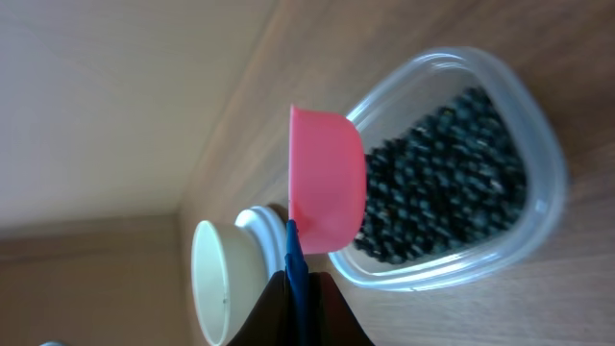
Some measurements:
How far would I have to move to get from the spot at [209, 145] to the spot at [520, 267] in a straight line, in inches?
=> 27.6 in.
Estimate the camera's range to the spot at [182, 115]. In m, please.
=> 0.660 m.
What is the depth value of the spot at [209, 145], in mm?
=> 775 mm.
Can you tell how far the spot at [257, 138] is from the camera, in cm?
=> 53.2 cm.
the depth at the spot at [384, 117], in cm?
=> 21.7 cm.
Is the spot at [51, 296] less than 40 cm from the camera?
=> No.
